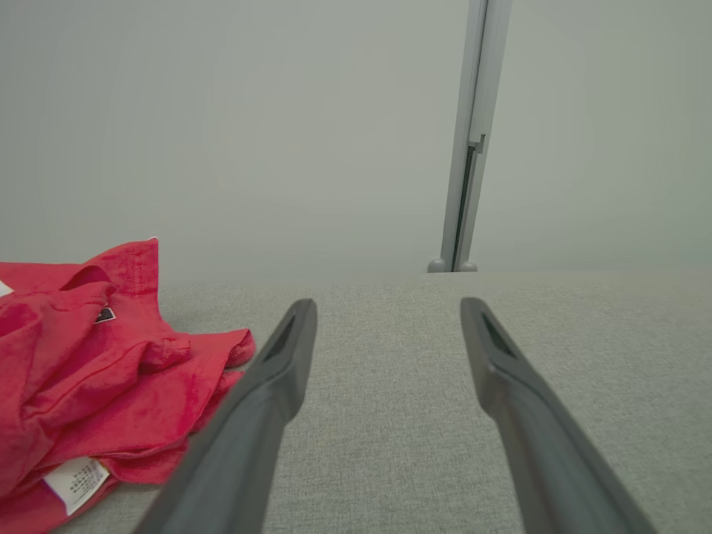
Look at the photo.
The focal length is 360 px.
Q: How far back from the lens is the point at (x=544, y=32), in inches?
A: 23.3 inches
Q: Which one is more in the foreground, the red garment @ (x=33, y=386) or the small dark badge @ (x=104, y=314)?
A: the red garment
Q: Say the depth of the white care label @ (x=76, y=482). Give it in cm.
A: 20.1 centimetres
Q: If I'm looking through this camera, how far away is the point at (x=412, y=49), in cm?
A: 61.9 centimetres
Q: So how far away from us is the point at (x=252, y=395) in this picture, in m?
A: 0.075 metres
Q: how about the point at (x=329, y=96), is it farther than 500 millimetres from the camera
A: yes
